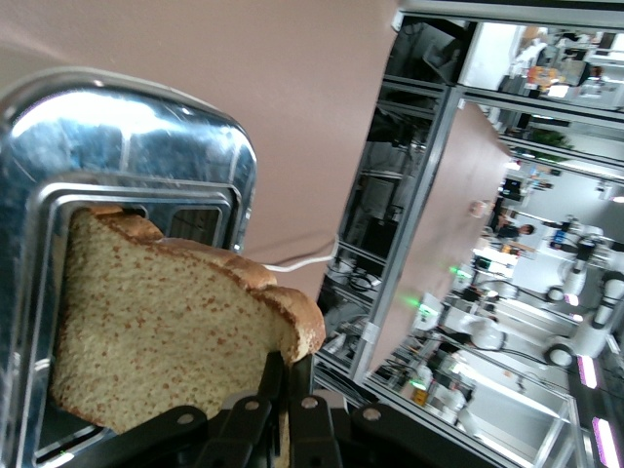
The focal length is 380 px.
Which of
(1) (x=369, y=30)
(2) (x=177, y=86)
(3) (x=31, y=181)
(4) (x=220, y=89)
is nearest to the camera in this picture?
(3) (x=31, y=181)

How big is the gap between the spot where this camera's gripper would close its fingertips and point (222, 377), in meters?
0.031

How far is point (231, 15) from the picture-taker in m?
0.393

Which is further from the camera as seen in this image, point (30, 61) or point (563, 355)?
point (563, 355)

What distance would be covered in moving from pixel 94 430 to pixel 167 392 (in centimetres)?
7.7

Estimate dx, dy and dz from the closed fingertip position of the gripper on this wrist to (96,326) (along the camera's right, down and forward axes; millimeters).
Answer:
(-93, -16, 15)

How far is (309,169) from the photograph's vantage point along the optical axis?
0.624 meters

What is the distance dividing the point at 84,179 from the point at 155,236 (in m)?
0.040

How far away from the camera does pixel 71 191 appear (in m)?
0.150

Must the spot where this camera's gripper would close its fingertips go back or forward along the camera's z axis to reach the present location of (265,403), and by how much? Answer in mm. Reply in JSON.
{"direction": "back", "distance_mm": 46}

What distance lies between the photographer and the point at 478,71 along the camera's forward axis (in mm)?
1262

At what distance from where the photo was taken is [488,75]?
1.399 meters

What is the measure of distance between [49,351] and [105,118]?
11.0cm

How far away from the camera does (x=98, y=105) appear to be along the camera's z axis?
0.482 ft

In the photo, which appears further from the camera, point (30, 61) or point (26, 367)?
point (30, 61)

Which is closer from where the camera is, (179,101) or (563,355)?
(179,101)

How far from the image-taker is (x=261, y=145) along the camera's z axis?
19.93 inches

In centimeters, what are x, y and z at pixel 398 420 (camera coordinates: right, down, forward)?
(2.4, 5.2, 10.6)

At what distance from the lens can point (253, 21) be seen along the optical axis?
1.378ft

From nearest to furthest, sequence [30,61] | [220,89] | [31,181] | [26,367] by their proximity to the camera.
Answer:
1. [31,181]
2. [26,367]
3. [30,61]
4. [220,89]

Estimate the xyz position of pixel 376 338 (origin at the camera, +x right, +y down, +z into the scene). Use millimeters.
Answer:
(235, 390, 1425)

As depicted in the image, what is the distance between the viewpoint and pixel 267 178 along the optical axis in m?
0.542

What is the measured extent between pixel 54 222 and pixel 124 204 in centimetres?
3.0

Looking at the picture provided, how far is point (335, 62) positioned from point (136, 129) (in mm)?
481

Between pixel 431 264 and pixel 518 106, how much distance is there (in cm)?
77.4

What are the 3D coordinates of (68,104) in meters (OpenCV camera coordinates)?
(-0.091, -0.048, 0.138)

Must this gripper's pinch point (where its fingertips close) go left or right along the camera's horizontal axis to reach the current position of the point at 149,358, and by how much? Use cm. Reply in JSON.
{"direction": "left", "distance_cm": 6.7}
